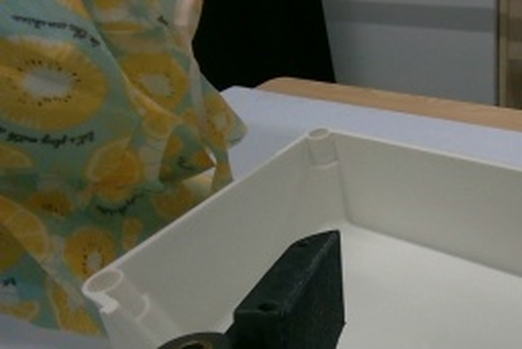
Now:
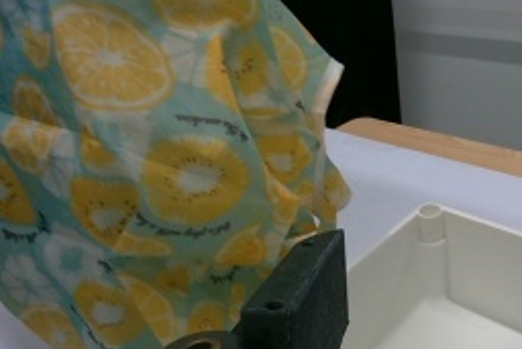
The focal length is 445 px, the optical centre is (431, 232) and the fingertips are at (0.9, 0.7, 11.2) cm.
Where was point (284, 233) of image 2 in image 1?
[160, 149]
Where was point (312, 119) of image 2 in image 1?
[177, 33]
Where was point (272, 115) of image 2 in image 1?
[134, 30]
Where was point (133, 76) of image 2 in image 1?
out of view
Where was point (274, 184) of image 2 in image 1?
[137, 95]
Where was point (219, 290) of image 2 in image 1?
[107, 220]
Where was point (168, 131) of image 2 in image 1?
[4, 31]
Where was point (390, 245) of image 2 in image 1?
[278, 168]
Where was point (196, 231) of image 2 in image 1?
[55, 139]
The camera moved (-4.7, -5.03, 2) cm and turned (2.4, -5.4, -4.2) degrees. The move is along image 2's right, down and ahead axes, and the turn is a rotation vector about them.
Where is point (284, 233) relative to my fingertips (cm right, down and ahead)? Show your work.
Same point in image 1: (160, 149)
Lens distortion: small
Without the rotation = (160, 149) rotated by (-2.4, 5.4, 4.2) degrees = (222, 155)
Shift in y = 155 − 233 = -78 px
Pixels from centre = 155 − 232 = -77 px
Depth = (focal length × move down − pixels from centre × move ahead) / shift = (445 × (-5.03) − (-77) × 2) / (-78) = (-2238.35 − (-154)) / (-78) = -2084.35 / (-78) = 26.7 cm
Right of the camera = (x − centre x) × depth / focal length = (284 − 431) × 26.7 / 445 = -8.8 cm
Down from the camera = (y − centre y) × depth / focal length = (233 − 232) × 26.7 / 445 = 0.1 cm
From the fingertips = (right, down, depth) − fingertips = (-8.8, 0.1, 26.7) − (0.9, 0.7, 11.2) = (-9.7, -0.6, 15.5) cm
Between the fingers? no
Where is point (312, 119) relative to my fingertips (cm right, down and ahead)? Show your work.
Same point in image 1: (177, 33)
Lens distortion: small
Without the rotation = (177, 33) rotated by (-2.4, 5.4, 4.2) degrees = (247, 48)
Shift in y = 48 − 119 = -71 px
Pixels from centre = 48 − 232 = -184 px
Depth = (focal length × move down − pixels from centre × move ahead) / shift = (445 × (-5.03) − (-184) × 2) / (-71) = (-2238.35 − (-368)) / (-71) = -1870.35 / (-71) = 26.3 cm
Right of the camera = (x − centre x) × depth / focal length = (312 − 431) × 26.3 / 445 = -7.0 cm
Down from the camera = (y − centre y) × depth / focal length = (119 − 232) × 26.3 / 445 = -6.7 cm
From the fingertips = (right, down, depth) − fingertips = (-7.0, -6.7, 26.3) − (0.9, 0.7, 11.2) = (-7.9, -7.4, 15.1) cm
Between the fingers? no
